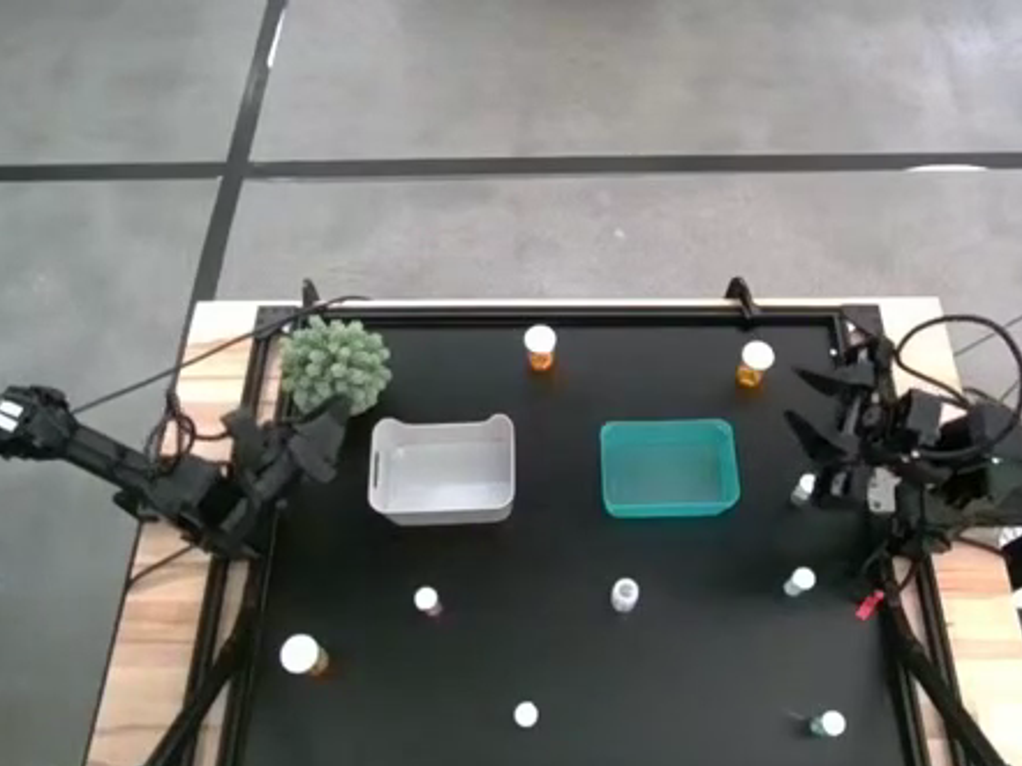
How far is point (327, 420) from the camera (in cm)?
84.9
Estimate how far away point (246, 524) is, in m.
0.824
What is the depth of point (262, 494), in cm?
82.7
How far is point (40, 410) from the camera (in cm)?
82.6
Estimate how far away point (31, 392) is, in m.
0.872
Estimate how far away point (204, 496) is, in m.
0.759
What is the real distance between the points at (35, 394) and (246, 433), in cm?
28.9
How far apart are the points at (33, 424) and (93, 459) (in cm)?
7.4
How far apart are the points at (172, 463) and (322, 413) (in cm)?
18.2
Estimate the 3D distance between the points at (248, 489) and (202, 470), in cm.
7.7
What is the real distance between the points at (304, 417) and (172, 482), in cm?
17.6
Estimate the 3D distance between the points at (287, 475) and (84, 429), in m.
0.235
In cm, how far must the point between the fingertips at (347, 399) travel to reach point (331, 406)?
2.5
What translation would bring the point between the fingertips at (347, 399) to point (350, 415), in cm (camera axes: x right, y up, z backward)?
0.9, -2.0, 2.1
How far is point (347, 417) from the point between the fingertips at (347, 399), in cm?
3.3
